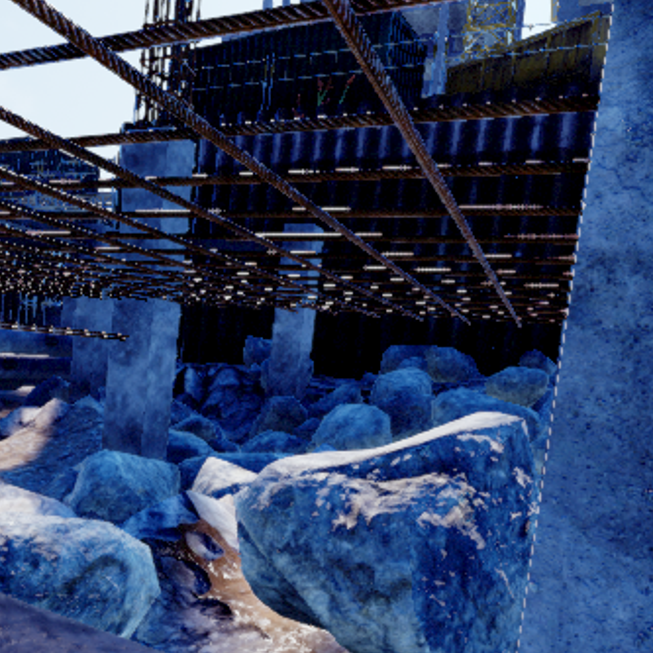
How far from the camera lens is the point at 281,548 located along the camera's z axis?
6.47 ft

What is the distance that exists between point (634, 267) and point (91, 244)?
1409cm

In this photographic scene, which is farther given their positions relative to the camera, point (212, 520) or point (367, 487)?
point (212, 520)

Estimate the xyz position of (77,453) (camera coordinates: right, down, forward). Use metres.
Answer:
(-4.08, 2.08, 9.59)

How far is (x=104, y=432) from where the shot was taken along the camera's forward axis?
7.51m

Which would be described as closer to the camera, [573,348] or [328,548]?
[573,348]

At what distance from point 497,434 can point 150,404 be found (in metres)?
5.87

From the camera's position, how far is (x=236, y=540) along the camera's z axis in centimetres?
338

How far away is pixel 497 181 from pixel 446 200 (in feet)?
40.7

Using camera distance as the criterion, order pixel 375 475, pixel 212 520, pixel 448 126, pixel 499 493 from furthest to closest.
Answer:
pixel 448 126
pixel 212 520
pixel 499 493
pixel 375 475

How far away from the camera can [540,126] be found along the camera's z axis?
1361 centimetres

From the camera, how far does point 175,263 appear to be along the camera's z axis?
3.89 m

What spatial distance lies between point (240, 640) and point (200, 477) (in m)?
3.18

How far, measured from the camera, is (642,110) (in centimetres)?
128

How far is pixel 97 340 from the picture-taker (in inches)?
545

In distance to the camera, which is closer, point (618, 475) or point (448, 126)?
point (618, 475)

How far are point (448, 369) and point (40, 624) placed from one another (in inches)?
492

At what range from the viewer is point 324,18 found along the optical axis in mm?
1091

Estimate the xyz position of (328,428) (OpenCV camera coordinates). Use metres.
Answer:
(-0.01, 1.60, 9.60)

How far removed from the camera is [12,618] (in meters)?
0.54

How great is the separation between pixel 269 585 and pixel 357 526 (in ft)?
1.62

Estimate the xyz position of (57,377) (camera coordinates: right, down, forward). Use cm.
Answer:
(-715, 135, 1575)

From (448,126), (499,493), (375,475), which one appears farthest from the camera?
(448,126)
